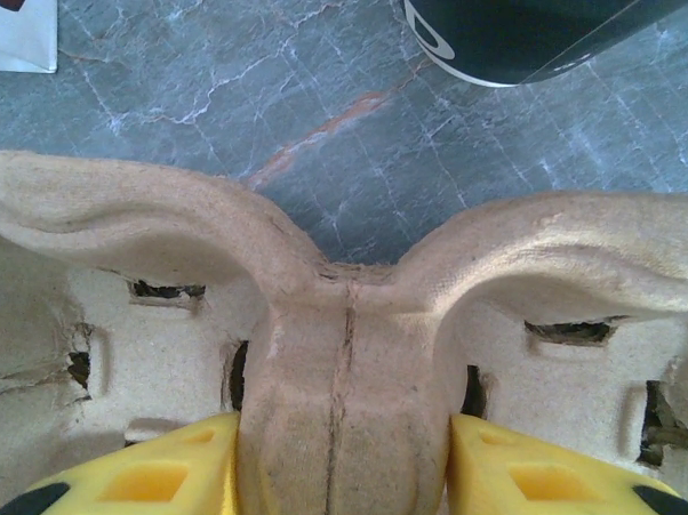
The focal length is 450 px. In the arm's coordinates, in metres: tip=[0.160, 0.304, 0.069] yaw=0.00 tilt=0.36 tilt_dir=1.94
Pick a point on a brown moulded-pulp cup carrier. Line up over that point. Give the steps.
Brown moulded-pulp cup carrier: at (344, 343)
Going straight down, the gripper lands at: (350, 438)
Error right in the image ≈ 0.000 m
Error up in the image ≈ 0.024 m
Image right, in the arm's axes = (cos(yaw), sin(yaw)) = (cos(0.00), sin(0.00)) = (1.000, 0.000)
Image up, in the arm's axes = (-sin(yaw), cos(yaw)) = (0.000, 1.000)
Move = error right * image right + error up * image up = 0.000 * (1.000, 0.000) + 0.024 * (0.000, 1.000) = (0.000, 0.024) m
Target = tip + move = (0.160, 0.304) + (0.000, 0.024) = (0.160, 0.328) m
Length of the move = sqrt(0.000^2 + 0.024^2) = 0.024 m
Lined up before moving (within 0.02 m)? 0.024 >= 0.02, so no
